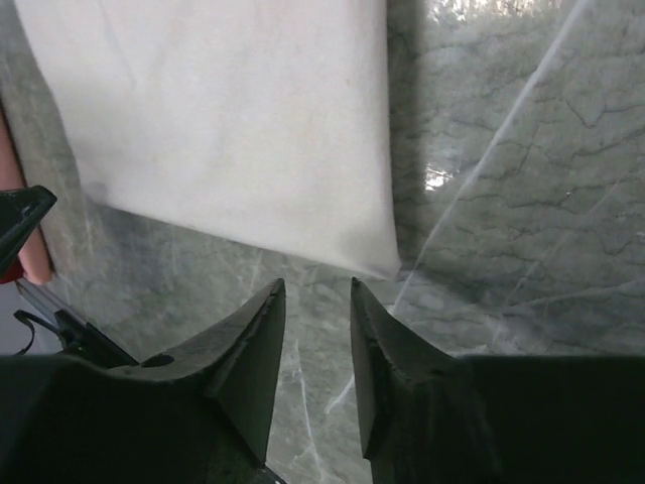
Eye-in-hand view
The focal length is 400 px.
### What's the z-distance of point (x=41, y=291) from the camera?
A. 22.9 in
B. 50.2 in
A

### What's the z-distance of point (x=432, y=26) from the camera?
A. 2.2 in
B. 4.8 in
B

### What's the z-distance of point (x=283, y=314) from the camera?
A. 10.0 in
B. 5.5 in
B

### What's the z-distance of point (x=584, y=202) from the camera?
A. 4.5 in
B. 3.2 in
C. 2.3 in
A

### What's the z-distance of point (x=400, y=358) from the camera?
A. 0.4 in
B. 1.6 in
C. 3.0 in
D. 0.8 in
C

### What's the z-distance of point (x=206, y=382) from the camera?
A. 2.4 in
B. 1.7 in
A

